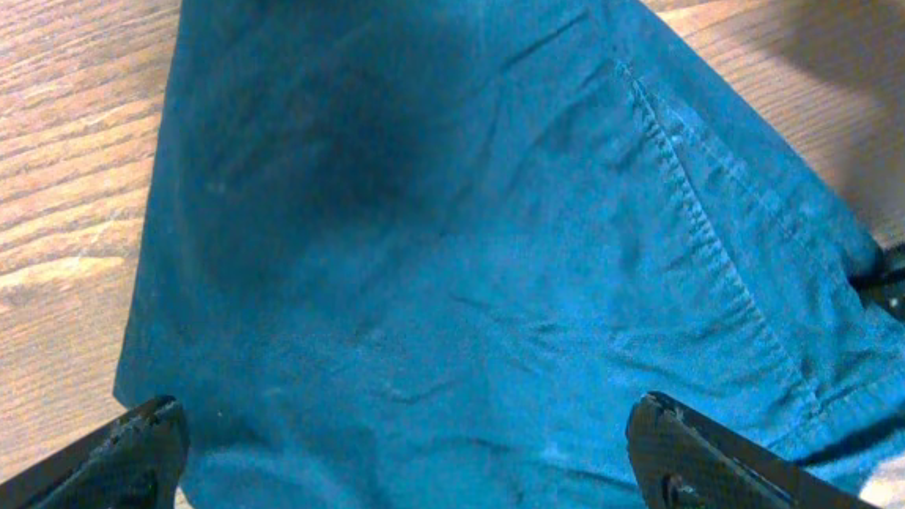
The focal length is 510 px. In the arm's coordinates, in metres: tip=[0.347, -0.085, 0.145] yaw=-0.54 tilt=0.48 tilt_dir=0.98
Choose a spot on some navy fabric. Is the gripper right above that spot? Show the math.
Navy fabric: pixel (491, 232)
Spot straight below the gripper: (398, 318)
Gap right in the picture ≈ 0.044 m
Gap up in the picture ≈ 0.041 m
Picture right, in the arm's axes = (cos(yaw), sin(yaw)) = (cos(-0.54), sin(-0.54)) = (0.858, -0.514)
Picture up, in the arm's axes = (-sin(yaw), cos(yaw)) = (0.514, 0.858)
Move = gap right · picture right + gap up · picture up = 0.044 · (0.858, -0.514) + 0.041 · (0.514, 0.858) = (0.059, 0.013) m
New position = tip + move = (0.347, -0.085) + (0.059, 0.013) = (0.406, -0.072) m
Length of the move = √(0.059² + 0.013²) = 0.060 m
Lined up (within 0.02 m)? 0.060 ≥ 0.02, so no
